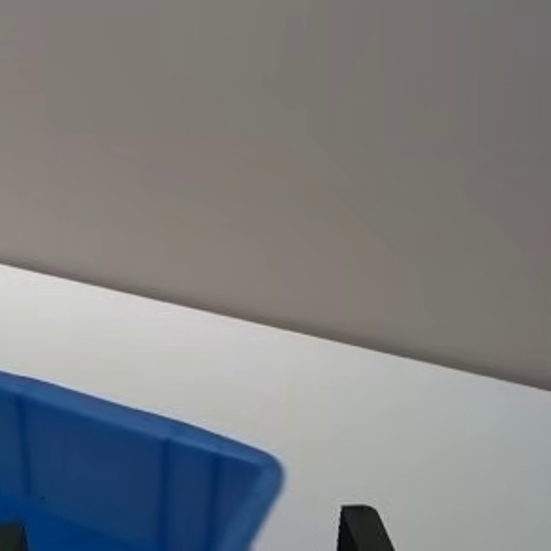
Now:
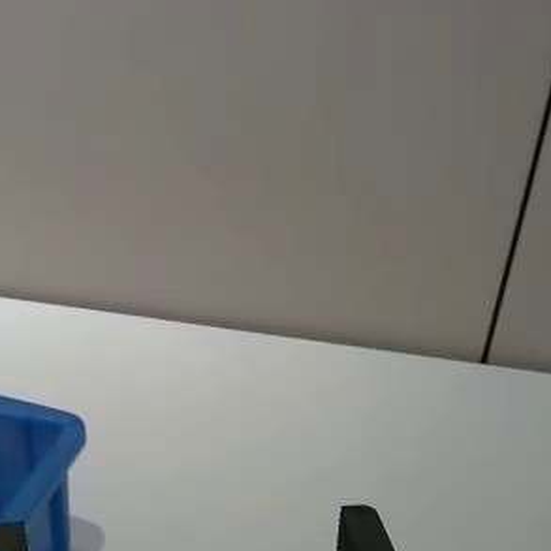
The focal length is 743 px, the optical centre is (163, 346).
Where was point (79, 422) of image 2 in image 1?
[278, 465]
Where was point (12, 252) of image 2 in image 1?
[172, 256]
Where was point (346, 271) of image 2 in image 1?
[547, 308]
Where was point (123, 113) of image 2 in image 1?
[313, 118]
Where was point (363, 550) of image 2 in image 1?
on the gripper
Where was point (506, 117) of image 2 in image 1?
out of view
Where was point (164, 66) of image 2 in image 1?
[367, 70]
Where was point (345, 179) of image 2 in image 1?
out of view
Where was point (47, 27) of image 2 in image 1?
[242, 21]
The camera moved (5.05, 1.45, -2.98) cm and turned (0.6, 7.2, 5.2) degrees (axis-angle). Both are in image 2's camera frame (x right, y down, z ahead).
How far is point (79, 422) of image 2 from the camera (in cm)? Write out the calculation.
In image 1: (278, 465)
Lens distortion: small
Without the rotation = (278, 465) rotated by (-0.6, -7.2, -5.2) degrees = (194, 465)
Shift in x = 194 - 79 = 115 px
Pixels from centre = 194 - 163 = 31 px
Depth = (focal length * move right - pixels from centre * move ahead) / shift = (743 * 5.05 - 31 * (-2.98)) / 115 = (3752.15 - (-92.38)) / 115 = 3844.53 / 115 = 33.4 cm
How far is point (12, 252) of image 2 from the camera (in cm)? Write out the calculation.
In image 1: (172, 256)
Lens distortion: small
Without the rotation = (172, 256) rotated by (-0.6, -7.2, -5.2) degrees = (71, 267)
Shift in x = 71 - 12 = 59 px
Pixels from centre = 71 - 163 = -92 px
Depth = (focal length * move right - pixels from centre * move ahead) / shift = (743 * 5.05 - (-92) * (-2.98)) / 59 = (3752.15 - 274.16) / 59 = 3477.99 / 59 = 58.9 cm
